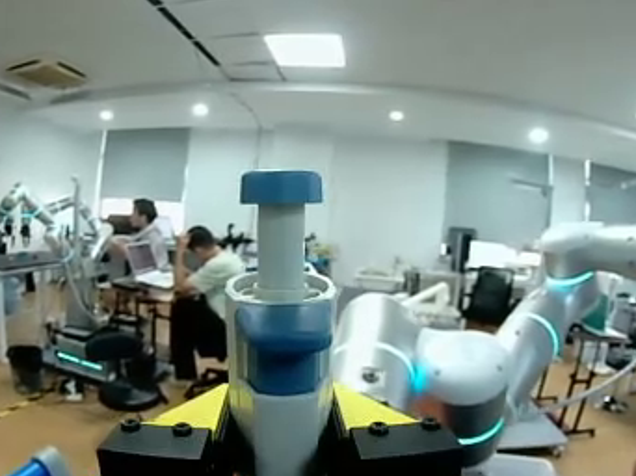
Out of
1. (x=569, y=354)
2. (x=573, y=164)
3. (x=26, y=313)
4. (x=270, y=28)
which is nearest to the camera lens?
(x=270, y=28)

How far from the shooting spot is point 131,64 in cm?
321.2

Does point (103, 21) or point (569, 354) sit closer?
point (103, 21)

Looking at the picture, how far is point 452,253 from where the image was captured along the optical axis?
517.4 cm

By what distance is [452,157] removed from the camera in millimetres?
5288

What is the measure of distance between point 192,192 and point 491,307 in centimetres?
426.8

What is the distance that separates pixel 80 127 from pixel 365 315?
6.429 meters

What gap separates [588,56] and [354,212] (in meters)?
3.642

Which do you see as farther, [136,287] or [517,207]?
[517,207]

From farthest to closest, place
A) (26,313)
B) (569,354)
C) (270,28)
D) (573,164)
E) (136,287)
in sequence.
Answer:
(573,164), (569,354), (26,313), (270,28), (136,287)

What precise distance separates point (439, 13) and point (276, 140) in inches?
137.38

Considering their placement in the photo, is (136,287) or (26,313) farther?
(26,313)

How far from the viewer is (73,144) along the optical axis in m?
5.236

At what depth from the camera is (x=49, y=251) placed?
10.363 feet

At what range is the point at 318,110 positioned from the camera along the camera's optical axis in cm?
447.8

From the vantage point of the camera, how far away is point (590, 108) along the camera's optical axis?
3217 millimetres

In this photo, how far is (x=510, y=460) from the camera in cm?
144.5

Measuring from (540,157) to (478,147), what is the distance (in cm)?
103.1

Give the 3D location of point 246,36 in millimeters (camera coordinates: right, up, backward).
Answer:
(-525, 1576, -2754)

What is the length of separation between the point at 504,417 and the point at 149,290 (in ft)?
7.396

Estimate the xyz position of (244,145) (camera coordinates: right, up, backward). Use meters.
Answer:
(-1.035, 1.321, -5.476)

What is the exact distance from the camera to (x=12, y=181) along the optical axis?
13.249 feet

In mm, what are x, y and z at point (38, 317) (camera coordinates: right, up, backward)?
(-2968, -861, -3393)
